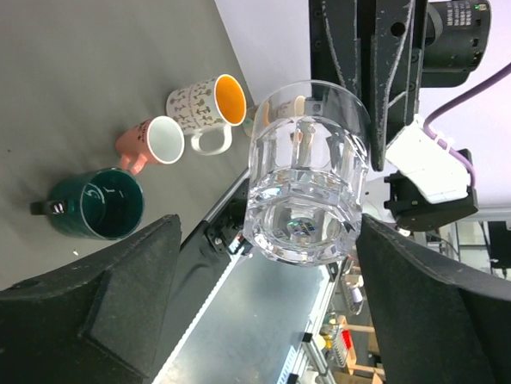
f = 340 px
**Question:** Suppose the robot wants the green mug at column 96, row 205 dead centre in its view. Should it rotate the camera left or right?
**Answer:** left

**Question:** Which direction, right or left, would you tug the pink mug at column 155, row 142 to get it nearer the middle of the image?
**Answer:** right

